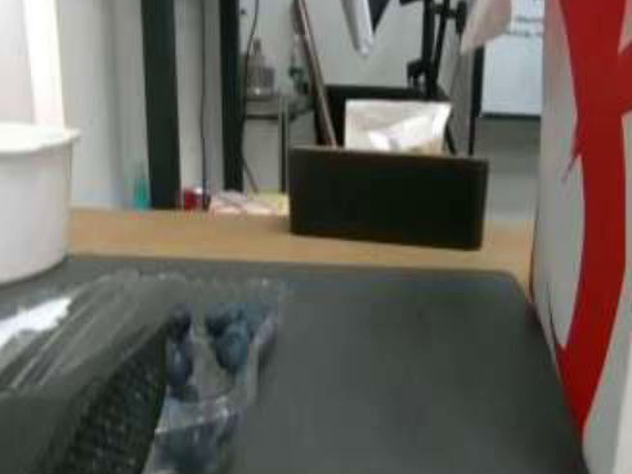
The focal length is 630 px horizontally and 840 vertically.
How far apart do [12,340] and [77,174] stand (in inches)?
22.92

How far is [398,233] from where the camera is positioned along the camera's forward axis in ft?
2.356

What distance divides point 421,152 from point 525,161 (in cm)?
231.7

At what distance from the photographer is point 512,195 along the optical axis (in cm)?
289.5

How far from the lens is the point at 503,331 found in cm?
46.2

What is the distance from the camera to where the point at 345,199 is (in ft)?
2.396

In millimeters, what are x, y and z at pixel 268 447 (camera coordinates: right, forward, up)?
(-24, 315, -81)

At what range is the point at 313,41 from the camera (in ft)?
8.696

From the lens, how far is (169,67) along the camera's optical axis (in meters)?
0.998

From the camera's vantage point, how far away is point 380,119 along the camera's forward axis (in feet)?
2.520

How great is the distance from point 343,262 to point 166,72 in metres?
0.482

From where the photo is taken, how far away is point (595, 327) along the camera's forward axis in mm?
268

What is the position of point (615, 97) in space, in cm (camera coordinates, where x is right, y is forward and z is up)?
(12.5, 25.5, 4.4)

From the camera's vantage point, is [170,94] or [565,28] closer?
[565,28]

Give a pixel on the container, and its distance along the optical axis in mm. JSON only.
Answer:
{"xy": [207, 365], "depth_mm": 374}

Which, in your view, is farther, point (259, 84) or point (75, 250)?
point (259, 84)

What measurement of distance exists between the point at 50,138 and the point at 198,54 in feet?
2.045

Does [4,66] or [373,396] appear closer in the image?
[373,396]
